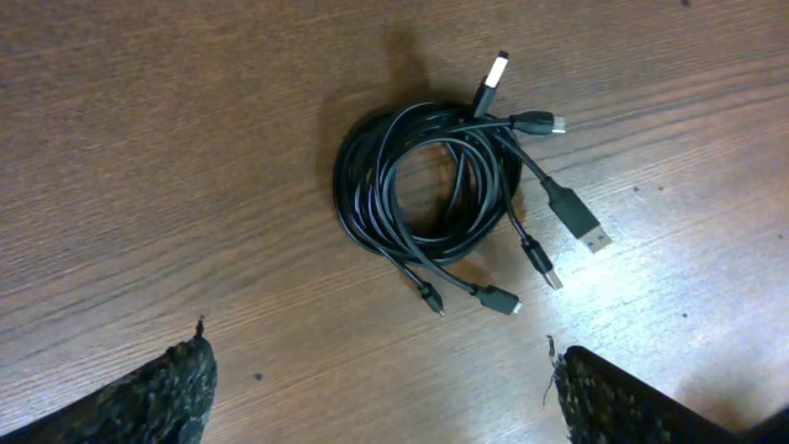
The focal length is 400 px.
What's the sideways correction so the jaws line up with the small plug near column 497, row 300? Round it.
Answer: Right: 6 cm
For this image, determine the depth of the small plug near column 497, row 300. Round it.
Answer: 22 cm
